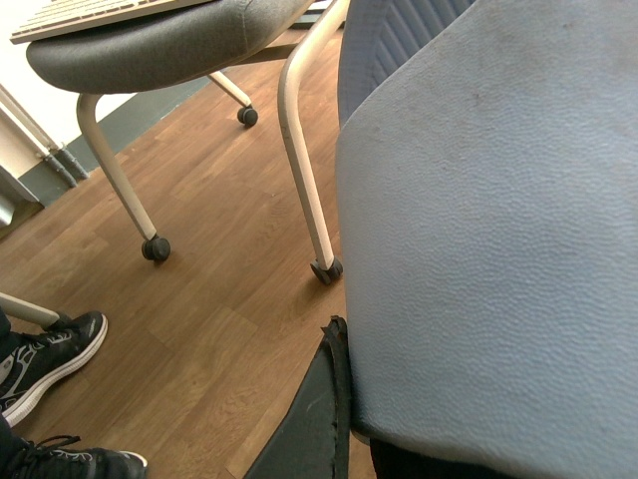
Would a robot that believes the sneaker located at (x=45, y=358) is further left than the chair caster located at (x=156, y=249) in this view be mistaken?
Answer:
no
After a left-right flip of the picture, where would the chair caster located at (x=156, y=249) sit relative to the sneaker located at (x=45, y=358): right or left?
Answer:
left
